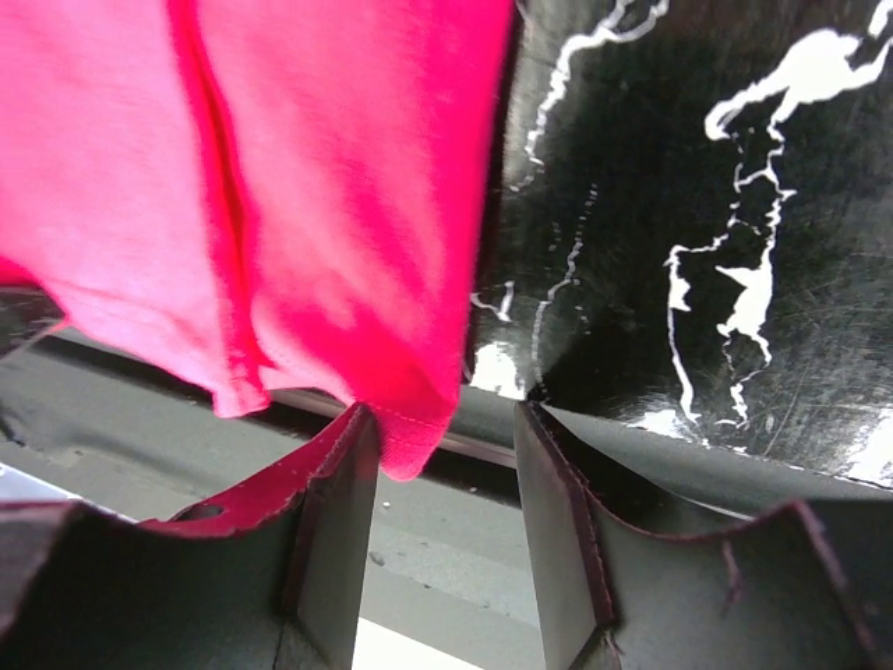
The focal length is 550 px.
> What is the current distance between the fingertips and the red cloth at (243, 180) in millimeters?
76 mm, roughly.
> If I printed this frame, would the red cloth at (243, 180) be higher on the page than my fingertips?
Yes.
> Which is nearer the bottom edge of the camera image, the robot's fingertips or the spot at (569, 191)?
The robot's fingertips are nearer the bottom of the camera image than the spot at (569, 191).
